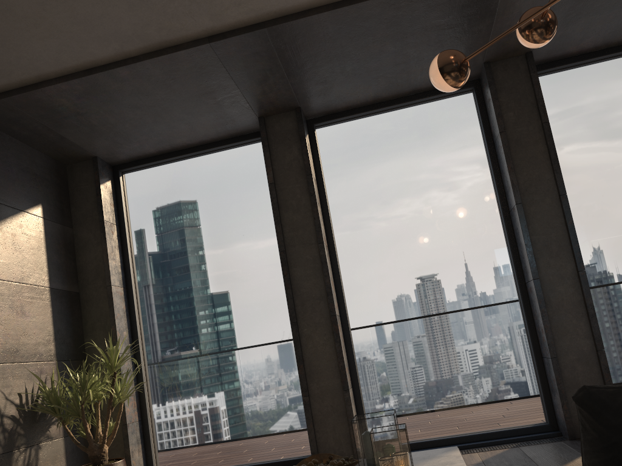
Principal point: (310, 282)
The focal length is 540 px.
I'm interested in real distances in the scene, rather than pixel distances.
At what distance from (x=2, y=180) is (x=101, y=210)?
2.87ft

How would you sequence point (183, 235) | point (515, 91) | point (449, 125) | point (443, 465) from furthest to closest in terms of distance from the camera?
point (183, 235) → point (449, 125) → point (515, 91) → point (443, 465)

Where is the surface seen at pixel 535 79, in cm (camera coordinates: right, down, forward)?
(178, -161, 425)

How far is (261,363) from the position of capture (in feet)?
15.4

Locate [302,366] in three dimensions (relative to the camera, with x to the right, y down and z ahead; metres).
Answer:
(-0.07, 0.68, 4.32)

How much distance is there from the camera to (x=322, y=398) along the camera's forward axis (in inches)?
169

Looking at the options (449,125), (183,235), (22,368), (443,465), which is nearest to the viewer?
(443,465)

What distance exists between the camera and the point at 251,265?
189 inches

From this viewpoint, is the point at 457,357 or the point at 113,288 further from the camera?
the point at 113,288

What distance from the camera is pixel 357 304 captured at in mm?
4600

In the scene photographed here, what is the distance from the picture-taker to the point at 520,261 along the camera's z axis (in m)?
4.36

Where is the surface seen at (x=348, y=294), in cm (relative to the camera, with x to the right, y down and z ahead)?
(33, 11, 462)

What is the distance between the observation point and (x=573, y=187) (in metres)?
4.39

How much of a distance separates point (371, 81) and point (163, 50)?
1672mm

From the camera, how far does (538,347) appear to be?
14.0 feet

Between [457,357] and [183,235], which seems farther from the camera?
[183,235]

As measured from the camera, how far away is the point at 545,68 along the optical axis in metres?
4.50

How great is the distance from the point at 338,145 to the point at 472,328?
1.97 metres

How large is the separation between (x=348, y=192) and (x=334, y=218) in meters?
0.26

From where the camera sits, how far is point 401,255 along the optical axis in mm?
4577

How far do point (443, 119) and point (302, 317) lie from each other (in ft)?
6.94

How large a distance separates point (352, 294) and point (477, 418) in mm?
1435

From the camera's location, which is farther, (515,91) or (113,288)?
(113,288)
